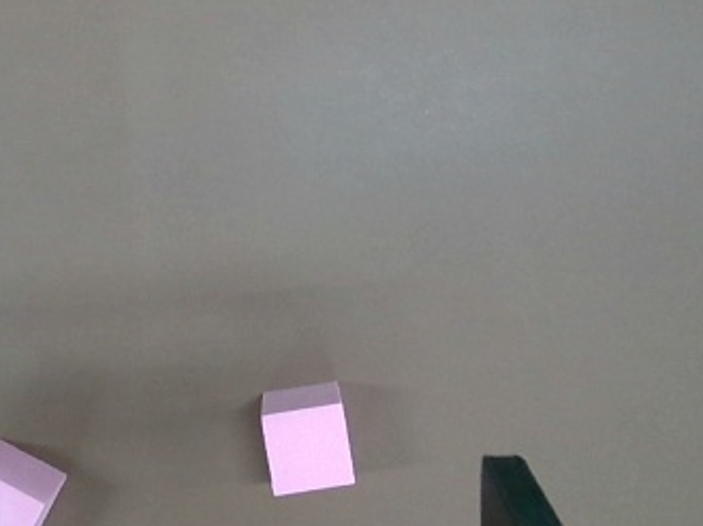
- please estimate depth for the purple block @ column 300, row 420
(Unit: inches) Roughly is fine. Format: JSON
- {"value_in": 24}
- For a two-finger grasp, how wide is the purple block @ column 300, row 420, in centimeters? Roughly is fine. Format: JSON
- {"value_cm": 6}
